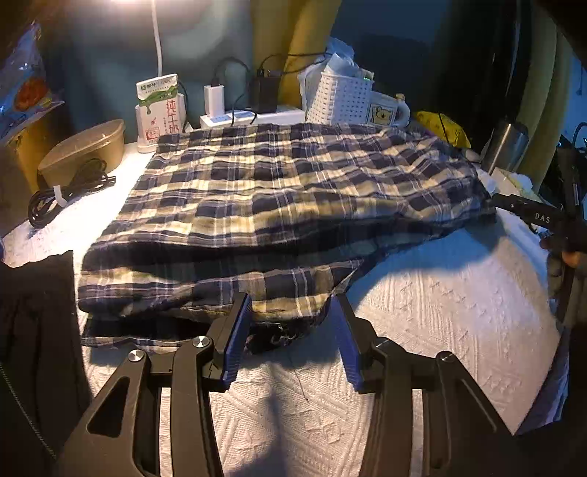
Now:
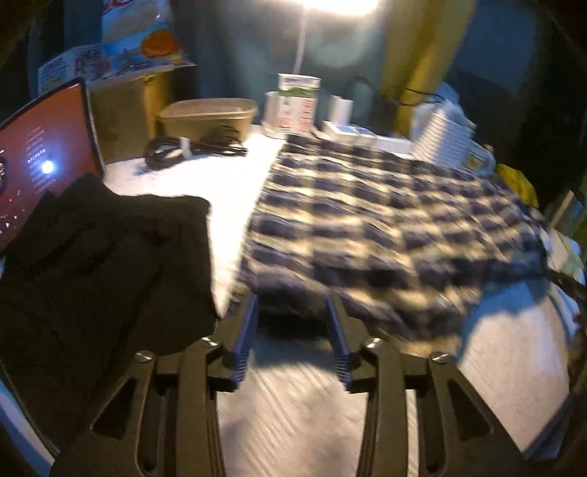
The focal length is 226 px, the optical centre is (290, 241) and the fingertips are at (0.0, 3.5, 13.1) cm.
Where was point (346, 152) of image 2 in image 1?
[216, 136]
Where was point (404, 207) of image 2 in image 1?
[274, 177]
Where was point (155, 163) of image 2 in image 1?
[38, 221]
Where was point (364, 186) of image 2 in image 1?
[226, 164]
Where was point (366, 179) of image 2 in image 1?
[233, 156]
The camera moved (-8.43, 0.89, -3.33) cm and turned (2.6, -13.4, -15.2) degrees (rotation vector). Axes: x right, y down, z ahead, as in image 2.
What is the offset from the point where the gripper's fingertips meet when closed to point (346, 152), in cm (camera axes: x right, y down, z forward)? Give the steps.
Same point in image 1: (216, 136)
Lens distortion: too large to triangulate
Depth by eye ≈ 31.8 cm
Right of the camera ≈ 8.5 cm
Down from the camera ≈ -13.7 cm
From the fingertips = (right, down, depth) − fingertips = (8.5, -13.7, 31.8) − (0.0, 3.5, 13.1) = (8.5, -17.2, 18.7) cm
If I closed now, would that point be between the fingertips? no
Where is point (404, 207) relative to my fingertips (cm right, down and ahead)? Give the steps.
Same point in image 1: (274, 177)
Lens distortion: too large to triangulate
Depth by eye ≈ 23.4 cm
Right of the camera ≈ 13.0 cm
Down from the camera ≈ -3.9 cm
From the fingertips = (right, down, depth) − fingertips = (13.0, -3.9, 23.4) − (0.0, 3.5, 13.1) = (13.0, -7.4, 10.3) cm
If I closed now, would that point be between the fingertips? no
